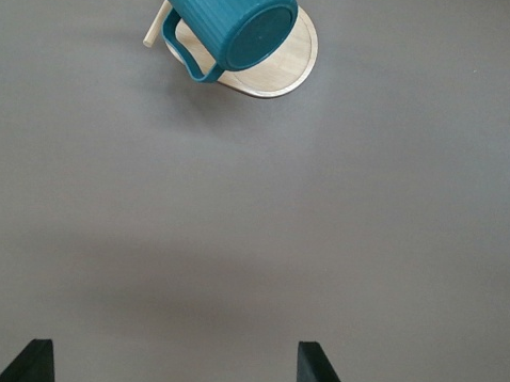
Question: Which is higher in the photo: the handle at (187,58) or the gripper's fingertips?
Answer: the handle at (187,58)

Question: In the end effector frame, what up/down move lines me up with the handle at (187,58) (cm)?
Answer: 16.7 up

